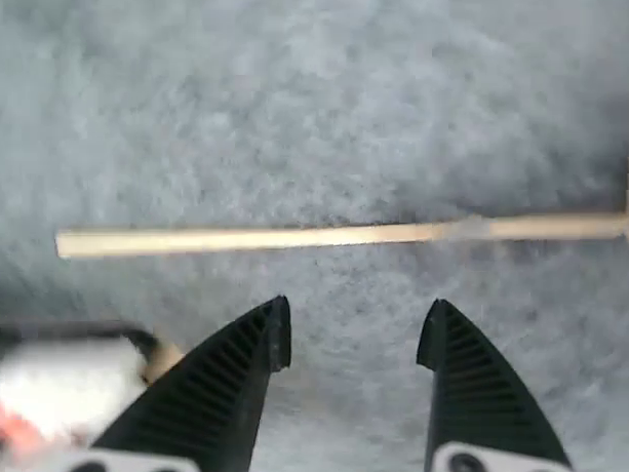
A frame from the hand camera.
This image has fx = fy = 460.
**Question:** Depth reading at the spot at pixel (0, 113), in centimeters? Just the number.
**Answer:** 15.6

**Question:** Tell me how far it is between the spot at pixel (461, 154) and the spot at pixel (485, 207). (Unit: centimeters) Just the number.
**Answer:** 2.1

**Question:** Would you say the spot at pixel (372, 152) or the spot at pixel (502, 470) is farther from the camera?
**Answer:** spot at pixel (372, 152)

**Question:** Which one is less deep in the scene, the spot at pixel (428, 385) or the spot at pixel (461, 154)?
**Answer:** spot at pixel (461, 154)

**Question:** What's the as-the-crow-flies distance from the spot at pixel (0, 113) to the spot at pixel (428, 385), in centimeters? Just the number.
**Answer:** 18.6

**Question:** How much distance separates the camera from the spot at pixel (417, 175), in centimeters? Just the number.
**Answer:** 15.0

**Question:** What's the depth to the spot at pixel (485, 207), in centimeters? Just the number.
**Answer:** 15.4

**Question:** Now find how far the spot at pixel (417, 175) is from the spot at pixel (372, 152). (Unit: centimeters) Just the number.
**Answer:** 1.7

